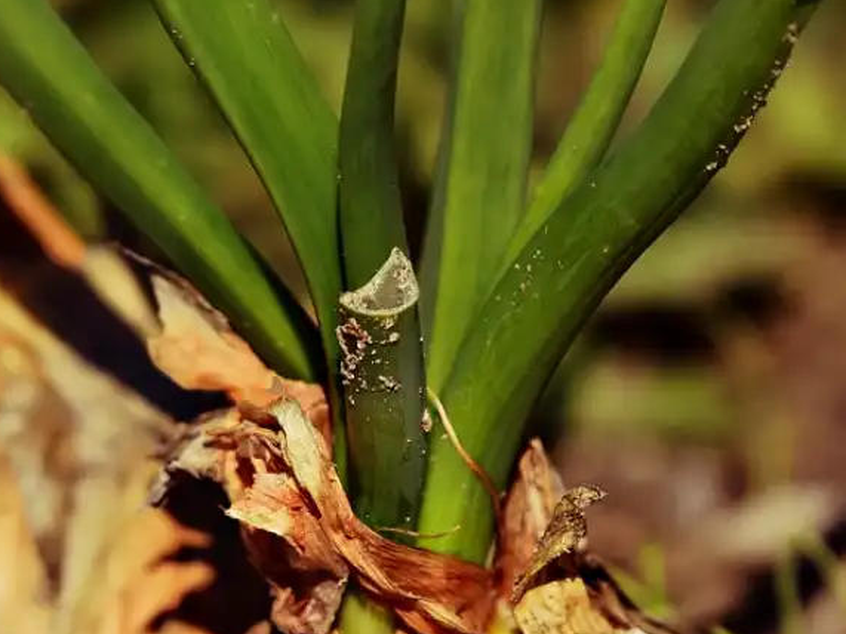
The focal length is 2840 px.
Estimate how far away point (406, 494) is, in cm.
28.7
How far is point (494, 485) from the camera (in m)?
0.290
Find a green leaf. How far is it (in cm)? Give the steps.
Location: (384, 390)
Endpoints: (390, 249), (393, 528)
Size in pixels = sqrt((393 - 390)^2 + (528 - 249)^2) = 279 px
Physical size ≈ 2.7 cm
Depth = focal length * physical size / size in pixels = 2840 * 2.7 / 279 = 27.5 cm
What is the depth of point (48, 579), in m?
0.326
